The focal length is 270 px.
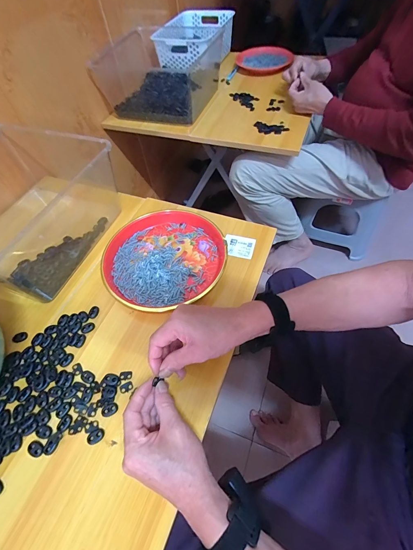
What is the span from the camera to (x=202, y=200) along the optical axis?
1220 millimetres

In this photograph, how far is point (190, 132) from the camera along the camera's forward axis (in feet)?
2.360

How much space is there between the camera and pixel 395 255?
1.162m

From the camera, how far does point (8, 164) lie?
21.73 inches

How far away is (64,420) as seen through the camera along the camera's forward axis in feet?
1.168

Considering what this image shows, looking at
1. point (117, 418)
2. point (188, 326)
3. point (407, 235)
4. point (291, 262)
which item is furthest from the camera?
point (407, 235)

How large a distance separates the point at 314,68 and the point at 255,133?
0.226m

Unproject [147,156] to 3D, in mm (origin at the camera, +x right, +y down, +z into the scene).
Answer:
(-215, -431, 970)

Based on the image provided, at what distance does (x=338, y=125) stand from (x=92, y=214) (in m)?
0.625

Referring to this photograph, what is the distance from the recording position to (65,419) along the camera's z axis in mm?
357

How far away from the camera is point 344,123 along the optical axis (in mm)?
639

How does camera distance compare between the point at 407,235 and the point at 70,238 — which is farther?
the point at 407,235

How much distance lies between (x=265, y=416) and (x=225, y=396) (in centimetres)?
12.5

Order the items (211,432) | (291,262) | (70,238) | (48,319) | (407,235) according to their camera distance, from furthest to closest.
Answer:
(407,235), (291,262), (211,432), (70,238), (48,319)

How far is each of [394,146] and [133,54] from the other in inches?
28.54

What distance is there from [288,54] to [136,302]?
34.57 inches

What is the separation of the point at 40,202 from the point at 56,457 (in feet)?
1.761

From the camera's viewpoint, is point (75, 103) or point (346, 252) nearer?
point (75, 103)

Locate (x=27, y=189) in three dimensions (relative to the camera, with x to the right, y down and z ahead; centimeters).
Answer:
(-40.5, -19.4, 60.7)

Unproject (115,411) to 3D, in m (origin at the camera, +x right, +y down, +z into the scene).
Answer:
(-0.123, 0.184, 0.360)

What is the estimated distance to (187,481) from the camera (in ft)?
0.885

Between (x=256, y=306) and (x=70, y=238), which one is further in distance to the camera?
(x=70, y=238)

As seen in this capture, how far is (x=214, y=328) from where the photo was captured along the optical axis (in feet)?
1.059
